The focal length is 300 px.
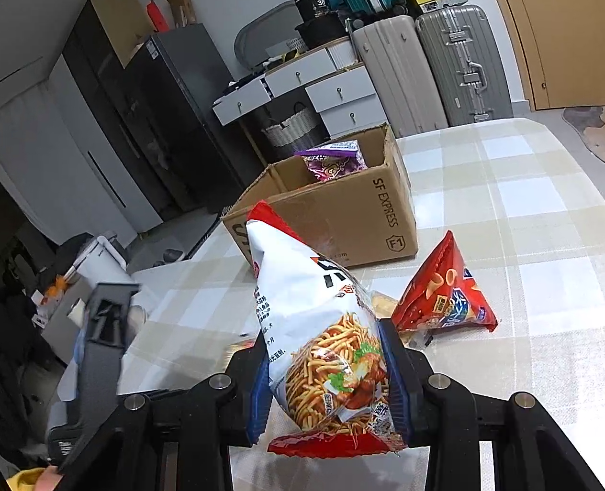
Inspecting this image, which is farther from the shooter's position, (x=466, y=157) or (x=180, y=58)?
(x=180, y=58)

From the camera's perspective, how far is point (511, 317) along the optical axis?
0.202 metres

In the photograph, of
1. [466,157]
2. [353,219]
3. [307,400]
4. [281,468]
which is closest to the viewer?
[307,400]

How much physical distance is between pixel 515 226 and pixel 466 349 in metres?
0.164

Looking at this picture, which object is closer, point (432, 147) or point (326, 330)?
point (326, 330)

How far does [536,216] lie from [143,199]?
132.41 inches

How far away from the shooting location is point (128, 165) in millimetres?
2643

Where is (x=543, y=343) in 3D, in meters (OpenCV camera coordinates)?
(0.192, 0.078, 0.168)

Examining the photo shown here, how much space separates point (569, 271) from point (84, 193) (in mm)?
3919

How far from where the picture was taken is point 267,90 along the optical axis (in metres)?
1.623

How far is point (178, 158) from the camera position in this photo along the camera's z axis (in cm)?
229.7

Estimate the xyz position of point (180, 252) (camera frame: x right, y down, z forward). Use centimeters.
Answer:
(-93.3, 4.9, 212.2)

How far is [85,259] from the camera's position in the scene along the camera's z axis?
2.838 feet

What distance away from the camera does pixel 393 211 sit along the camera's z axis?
0.286 m

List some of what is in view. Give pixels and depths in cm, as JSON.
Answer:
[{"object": "noodle-snack bag", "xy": [319, 330], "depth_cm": 10.0}]

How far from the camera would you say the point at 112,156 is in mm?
2621

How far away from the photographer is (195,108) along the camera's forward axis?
1.839 metres

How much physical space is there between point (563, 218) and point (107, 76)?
3129 millimetres
